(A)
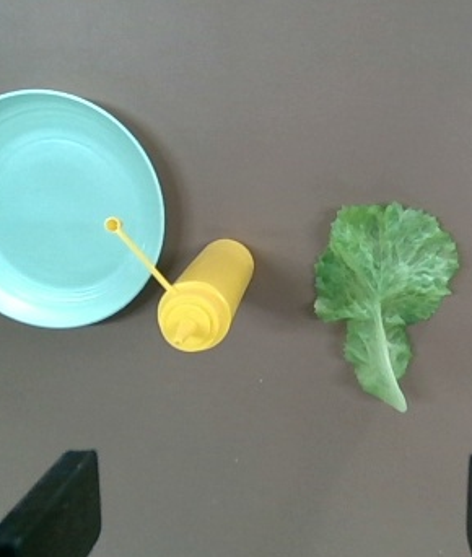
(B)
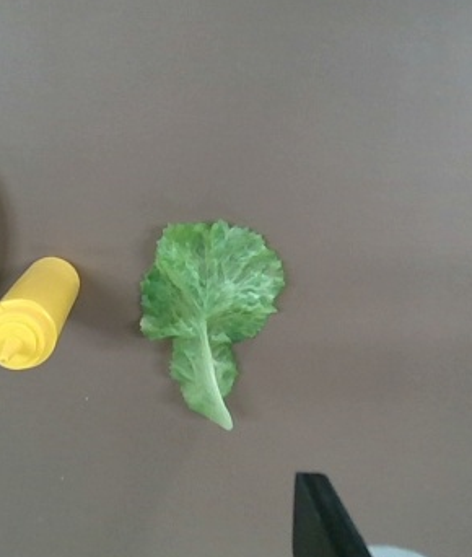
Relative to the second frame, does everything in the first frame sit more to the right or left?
right
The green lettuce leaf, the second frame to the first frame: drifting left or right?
right
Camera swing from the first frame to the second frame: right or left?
right
